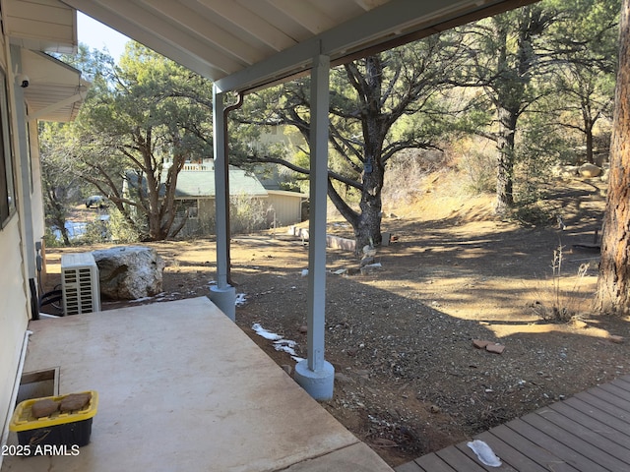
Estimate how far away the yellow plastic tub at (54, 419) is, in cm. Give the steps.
Endpoints: (9, 426), (95, 415)
Actual span ≈ 36.9 cm
Span in pixels = sqrt((95 - 9)^2 + (426 - 415)^2) = 87 px
Focal length ≈ 430 px
Distance from the camera = focal length * actual span / span in pixels = 430 * 36.9 / 87 = 182.4 cm
